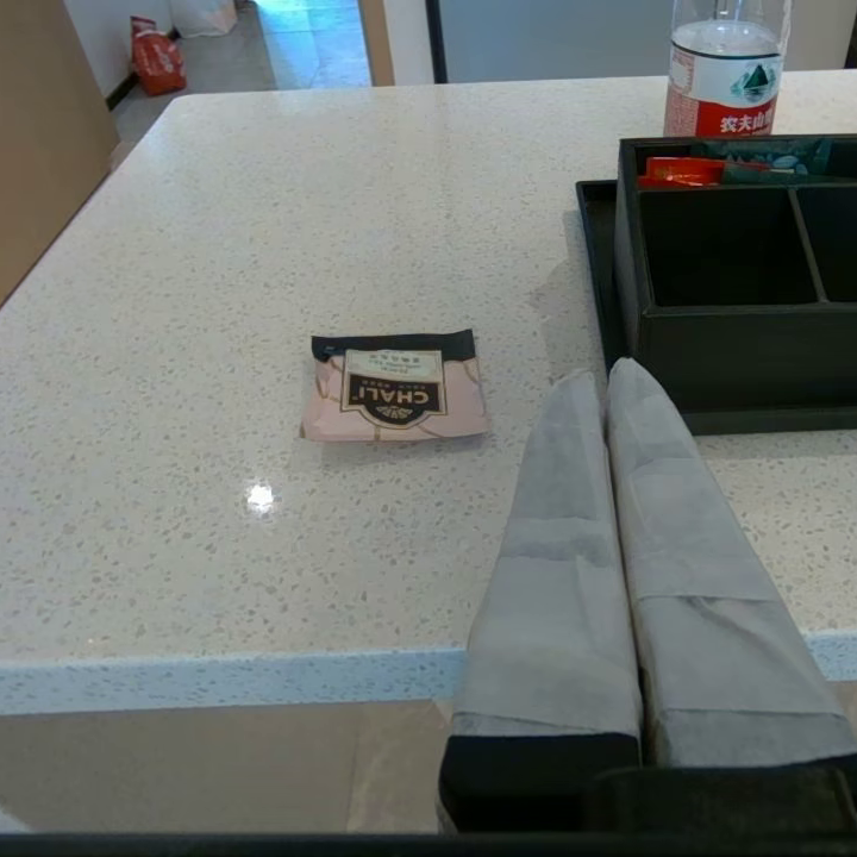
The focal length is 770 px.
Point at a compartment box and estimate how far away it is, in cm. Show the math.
Location: (807, 289)
Edges: (806, 183), (813, 402)
Span in the image = sqrt((813 - 806)^2 + (402 - 183)^2) = 219 px
True span ≈ 11.1 cm
Distance from the camera = focal length * true span / span in the image = 770 * 11.1 / 219 = 39.0 cm
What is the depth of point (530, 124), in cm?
65.8
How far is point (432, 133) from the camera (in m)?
0.648
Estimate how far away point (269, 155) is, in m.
0.629
